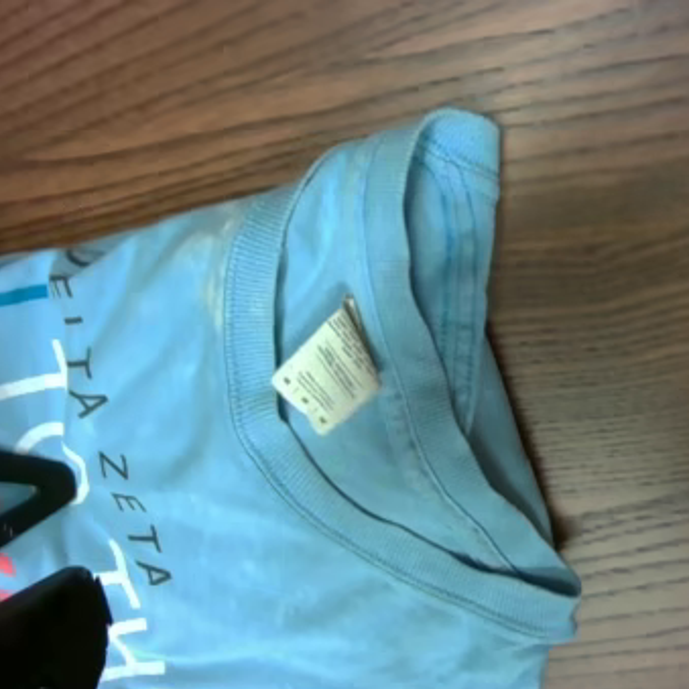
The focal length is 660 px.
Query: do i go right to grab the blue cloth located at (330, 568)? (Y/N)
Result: N
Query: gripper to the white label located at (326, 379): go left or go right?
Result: left
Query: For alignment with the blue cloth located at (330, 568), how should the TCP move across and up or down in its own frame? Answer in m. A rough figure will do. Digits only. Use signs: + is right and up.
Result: (-0.03, -0.10)
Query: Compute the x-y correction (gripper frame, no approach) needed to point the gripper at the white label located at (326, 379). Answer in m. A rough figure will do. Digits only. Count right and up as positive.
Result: (-0.03, -0.03)
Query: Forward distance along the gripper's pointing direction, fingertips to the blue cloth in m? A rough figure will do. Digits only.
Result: 0.12
